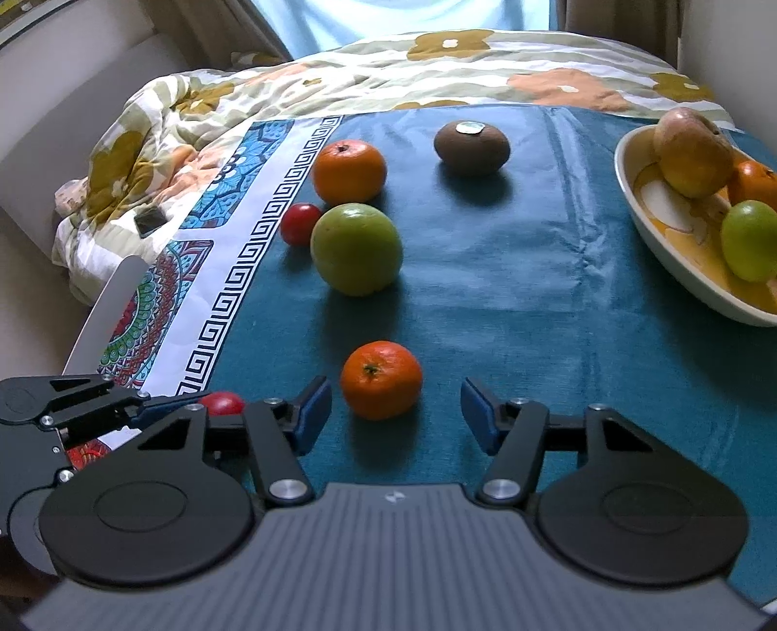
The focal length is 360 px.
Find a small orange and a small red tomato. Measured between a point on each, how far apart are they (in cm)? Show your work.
Small orange: pixel (381, 379), depth ~ 15.4 cm
Small red tomato: pixel (300, 222), depth ~ 25.0 cm
Gap across the image ~ 10.8 cm
Depth gap = 25.0 - 15.4 = 9.6 cm
Distance = sqrt(gap across the image**2 + depth gap**2) = sqrt(10.8**2 + 9.6**2) = 14.4 cm
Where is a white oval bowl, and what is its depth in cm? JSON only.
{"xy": [680, 262], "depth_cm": 15.0}
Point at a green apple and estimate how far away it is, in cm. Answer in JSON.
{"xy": [357, 249], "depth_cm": 19.6}
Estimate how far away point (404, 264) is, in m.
0.234
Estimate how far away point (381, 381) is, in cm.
15.4
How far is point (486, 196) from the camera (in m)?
0.256
